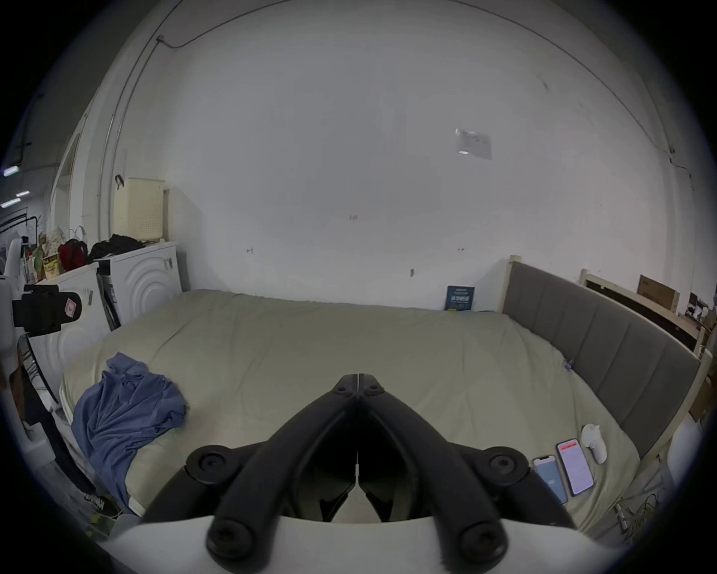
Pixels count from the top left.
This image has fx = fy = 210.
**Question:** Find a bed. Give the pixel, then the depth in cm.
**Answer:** (309, 350), 69.2 centimetres

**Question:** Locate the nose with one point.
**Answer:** nose not found

